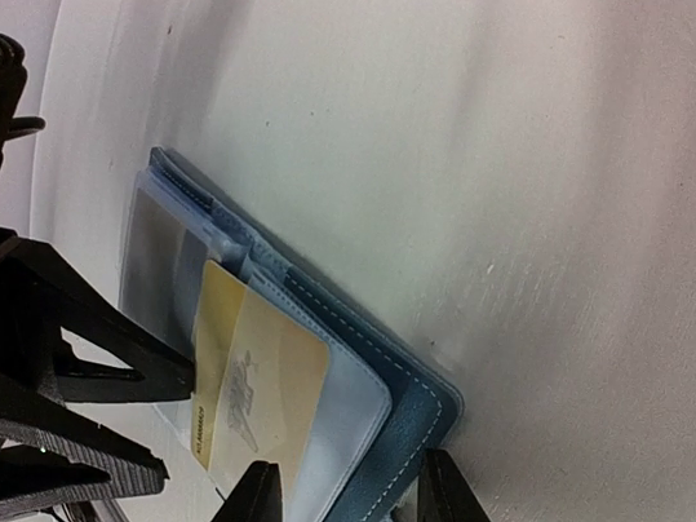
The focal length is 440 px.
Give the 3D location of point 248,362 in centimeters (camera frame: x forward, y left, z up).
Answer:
(12.5, 2.9, -3.0)

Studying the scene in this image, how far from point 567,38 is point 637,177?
0.030 meters

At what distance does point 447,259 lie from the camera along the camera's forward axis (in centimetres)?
9.3

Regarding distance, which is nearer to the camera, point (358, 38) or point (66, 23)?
point (358, 38)

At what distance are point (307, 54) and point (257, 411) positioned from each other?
0.341ft

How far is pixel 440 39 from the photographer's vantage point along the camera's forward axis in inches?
3.50

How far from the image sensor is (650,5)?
2.33 inches

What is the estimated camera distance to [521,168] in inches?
3.17

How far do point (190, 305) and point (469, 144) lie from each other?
0.348ft

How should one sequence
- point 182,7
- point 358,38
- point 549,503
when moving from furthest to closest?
point 182,7 → point 358,38 → point 549,503

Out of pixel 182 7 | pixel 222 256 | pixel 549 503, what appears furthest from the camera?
pixel 182 7

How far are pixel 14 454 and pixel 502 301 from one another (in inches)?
5.84

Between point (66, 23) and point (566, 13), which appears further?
point (66, 23)

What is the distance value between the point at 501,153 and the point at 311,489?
3.82 inches

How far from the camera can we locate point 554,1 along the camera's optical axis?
71 mm

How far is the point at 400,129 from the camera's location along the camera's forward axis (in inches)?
3.86

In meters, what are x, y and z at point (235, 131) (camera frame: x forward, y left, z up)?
(0.139, 0.037, 0.043)

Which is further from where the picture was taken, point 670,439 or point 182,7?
point 182,7

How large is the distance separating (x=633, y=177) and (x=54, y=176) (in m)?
0.404

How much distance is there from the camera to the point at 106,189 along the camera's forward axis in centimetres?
22.5

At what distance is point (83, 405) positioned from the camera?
293 mm

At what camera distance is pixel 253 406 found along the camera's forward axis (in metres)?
0.125

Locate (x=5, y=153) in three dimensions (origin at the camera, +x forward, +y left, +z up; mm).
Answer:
(393, 391, 122)
